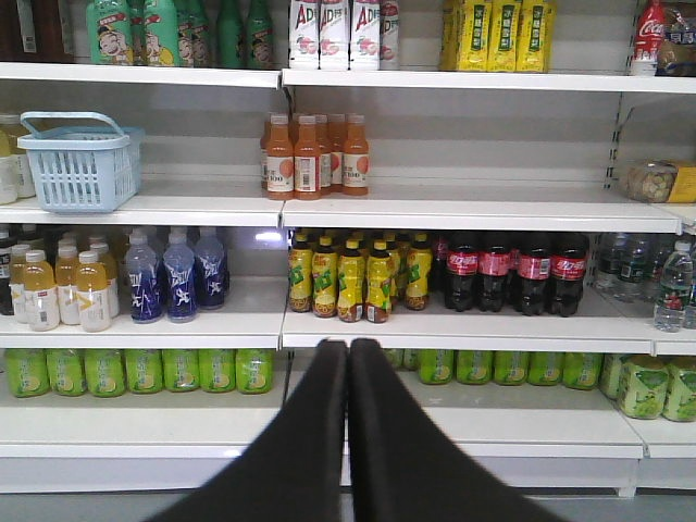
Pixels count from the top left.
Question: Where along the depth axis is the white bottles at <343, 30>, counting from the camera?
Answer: Approx. 1.15 metres

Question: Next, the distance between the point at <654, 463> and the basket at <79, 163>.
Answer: Approx. 1.49 metres

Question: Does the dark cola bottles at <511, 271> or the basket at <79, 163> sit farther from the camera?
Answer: The dark cola bottles

